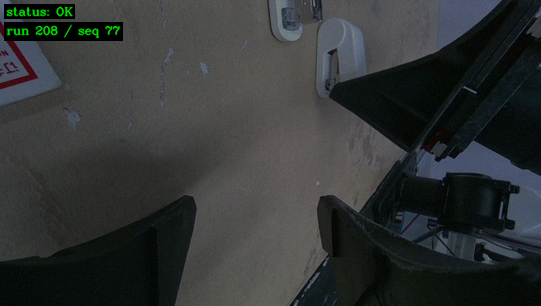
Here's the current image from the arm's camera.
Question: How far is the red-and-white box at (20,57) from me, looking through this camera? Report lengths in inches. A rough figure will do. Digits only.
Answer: 3

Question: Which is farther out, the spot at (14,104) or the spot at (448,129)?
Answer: spot at (448,129)

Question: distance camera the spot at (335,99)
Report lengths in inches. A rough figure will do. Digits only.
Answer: 9

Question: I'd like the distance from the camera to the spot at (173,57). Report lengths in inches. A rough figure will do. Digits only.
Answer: 6

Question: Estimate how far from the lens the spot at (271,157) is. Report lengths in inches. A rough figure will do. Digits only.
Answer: 8

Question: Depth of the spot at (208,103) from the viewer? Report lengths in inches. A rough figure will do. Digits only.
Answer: 6

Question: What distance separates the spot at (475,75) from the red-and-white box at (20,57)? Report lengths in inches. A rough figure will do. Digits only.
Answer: 8

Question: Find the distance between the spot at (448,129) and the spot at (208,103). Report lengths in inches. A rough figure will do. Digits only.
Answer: 6

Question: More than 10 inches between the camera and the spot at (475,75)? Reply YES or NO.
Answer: NO

